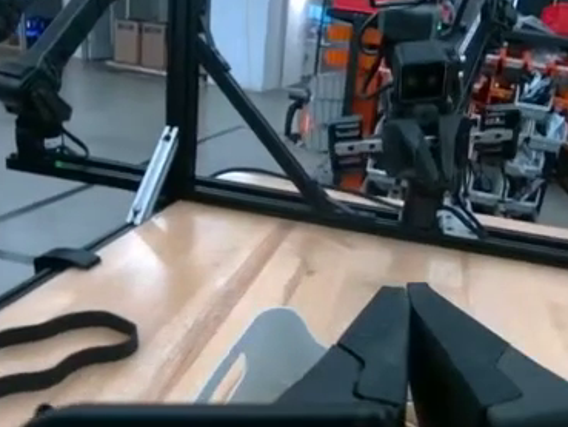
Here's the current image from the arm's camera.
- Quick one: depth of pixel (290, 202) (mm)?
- 754 mm
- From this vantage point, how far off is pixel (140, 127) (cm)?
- 377.6 cm
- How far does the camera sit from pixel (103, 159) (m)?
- 0.824 m
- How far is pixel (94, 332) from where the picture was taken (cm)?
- 44.2 cm
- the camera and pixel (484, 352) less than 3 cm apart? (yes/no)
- no
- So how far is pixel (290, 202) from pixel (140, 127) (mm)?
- 3247 mm
